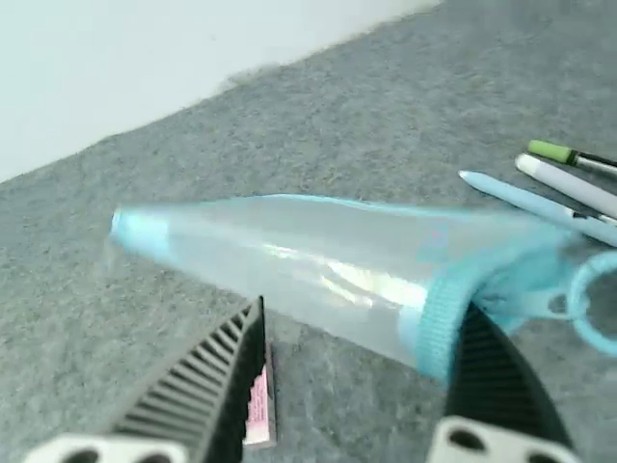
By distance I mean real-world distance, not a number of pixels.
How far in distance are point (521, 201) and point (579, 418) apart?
0.11 metres

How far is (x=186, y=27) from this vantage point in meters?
0.40

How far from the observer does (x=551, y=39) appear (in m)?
0.30

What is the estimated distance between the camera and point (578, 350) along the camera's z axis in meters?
0.21

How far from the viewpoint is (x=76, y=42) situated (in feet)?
1.28

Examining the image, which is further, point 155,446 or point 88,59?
point 88,59

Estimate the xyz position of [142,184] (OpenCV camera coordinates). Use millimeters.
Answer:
(-132, -39, 347)

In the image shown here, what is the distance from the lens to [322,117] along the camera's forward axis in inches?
12.81

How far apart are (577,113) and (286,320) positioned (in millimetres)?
219

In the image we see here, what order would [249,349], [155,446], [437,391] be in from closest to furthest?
1. [155,446]
2. [249,349]
3. [437,391]

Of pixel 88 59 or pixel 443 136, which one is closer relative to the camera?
pixel 443 136

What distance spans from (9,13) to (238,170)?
0.24 metres

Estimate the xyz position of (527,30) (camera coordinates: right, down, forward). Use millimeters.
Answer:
(159, -147, 314)

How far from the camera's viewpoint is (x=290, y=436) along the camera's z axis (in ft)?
0.72

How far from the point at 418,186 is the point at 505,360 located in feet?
0.64

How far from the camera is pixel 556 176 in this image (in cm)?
24.6

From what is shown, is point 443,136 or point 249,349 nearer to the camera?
point 249,349

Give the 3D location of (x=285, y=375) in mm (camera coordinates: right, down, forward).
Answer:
(-12, 77, 235)

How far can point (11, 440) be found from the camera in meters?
0.26

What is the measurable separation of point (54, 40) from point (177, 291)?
268mm

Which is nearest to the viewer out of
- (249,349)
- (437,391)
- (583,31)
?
(249,349)

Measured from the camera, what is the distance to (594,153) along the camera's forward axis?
25.3 cm

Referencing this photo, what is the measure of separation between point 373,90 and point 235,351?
271 mm
